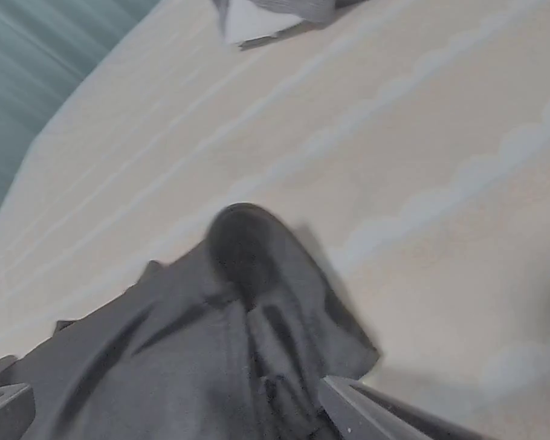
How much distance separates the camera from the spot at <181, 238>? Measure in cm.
22.2 centimetres.
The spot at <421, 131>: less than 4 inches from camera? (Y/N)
N.
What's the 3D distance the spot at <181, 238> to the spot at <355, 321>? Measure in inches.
5.5 inches.
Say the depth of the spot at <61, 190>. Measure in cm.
45.7 centimetres.
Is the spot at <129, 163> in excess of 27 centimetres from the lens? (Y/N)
Y.
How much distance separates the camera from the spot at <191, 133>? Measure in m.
0.290 metres.
